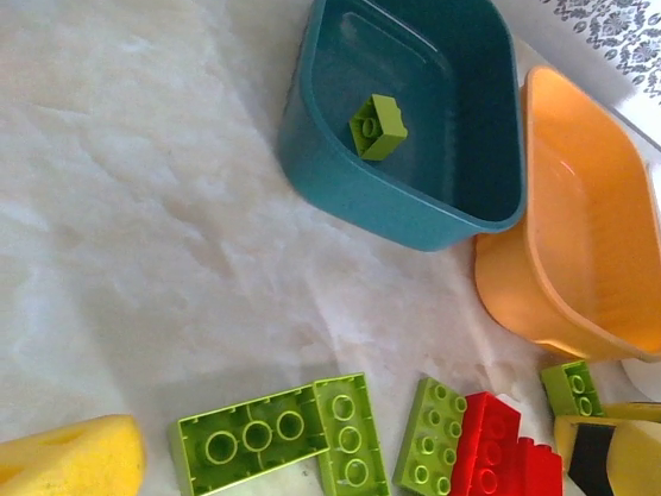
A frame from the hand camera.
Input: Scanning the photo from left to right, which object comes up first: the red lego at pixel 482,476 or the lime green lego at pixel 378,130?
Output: the lime green lego
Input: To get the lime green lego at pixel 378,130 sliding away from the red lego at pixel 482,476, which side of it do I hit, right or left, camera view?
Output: right
